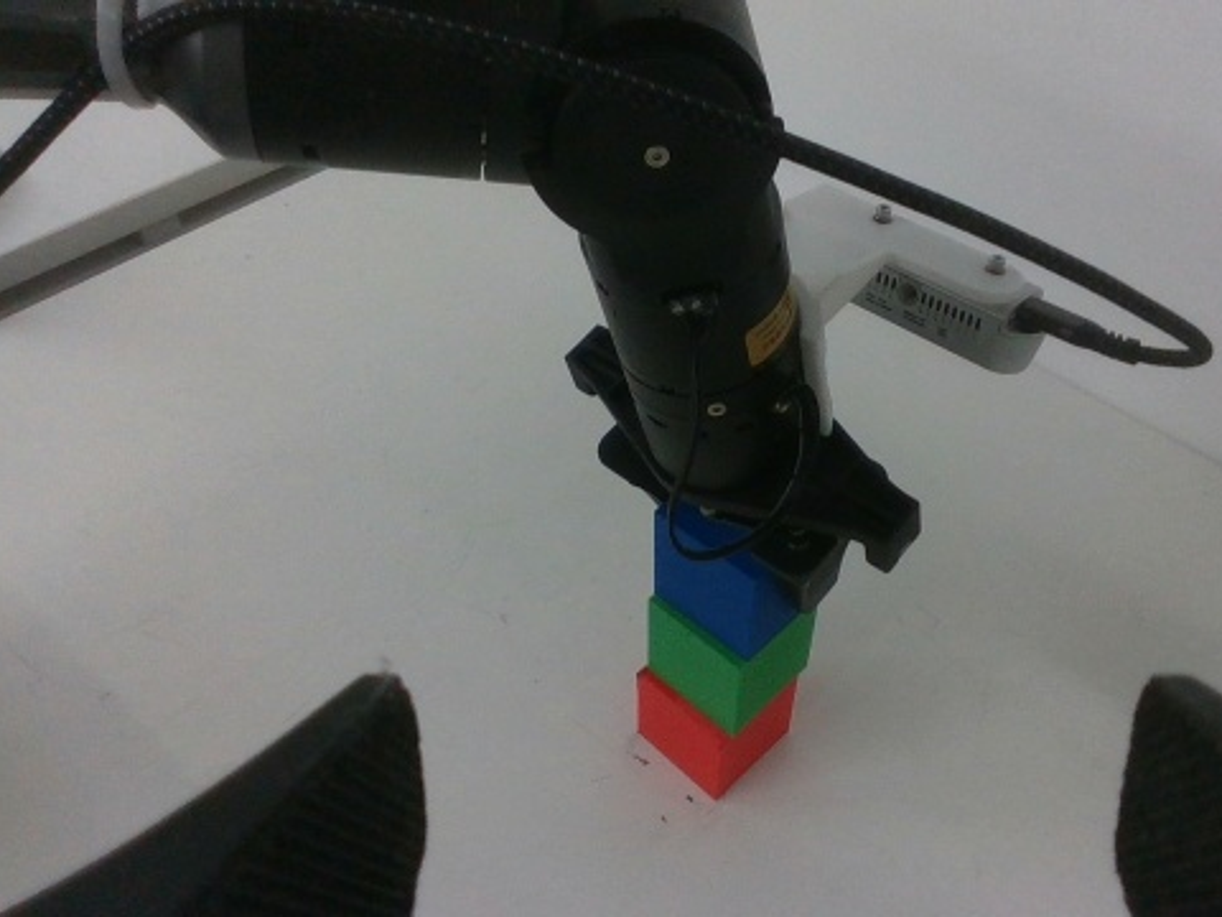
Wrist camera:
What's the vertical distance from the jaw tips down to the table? I'd estimate 0.373 meters.
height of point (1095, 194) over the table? It's 0.125 meters up.
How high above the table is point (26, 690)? Its height is 0.000 meters.
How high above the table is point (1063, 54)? Its height is 0.189 meters.
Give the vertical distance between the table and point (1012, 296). It's 0.264 meters up.
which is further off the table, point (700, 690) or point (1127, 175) It's point (1127, 175).
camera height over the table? The camera is at 0.481 meters.
